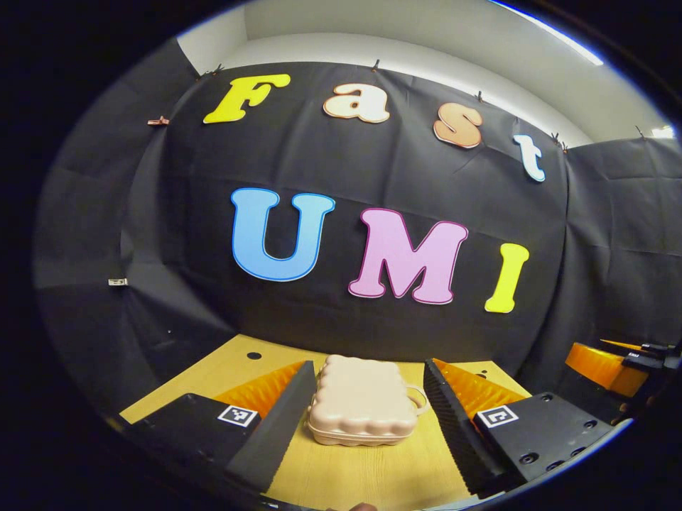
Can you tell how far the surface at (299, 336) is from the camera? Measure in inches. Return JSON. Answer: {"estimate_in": 31.5}
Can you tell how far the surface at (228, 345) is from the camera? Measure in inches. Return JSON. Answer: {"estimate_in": 29.9}
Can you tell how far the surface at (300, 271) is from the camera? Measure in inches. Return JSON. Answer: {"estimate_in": 27.5}
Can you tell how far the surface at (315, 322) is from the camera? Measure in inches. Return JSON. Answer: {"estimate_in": 29.9}
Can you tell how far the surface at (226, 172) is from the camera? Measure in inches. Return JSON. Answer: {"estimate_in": 25.4}
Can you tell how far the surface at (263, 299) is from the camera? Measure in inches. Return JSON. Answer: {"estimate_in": 28.9}
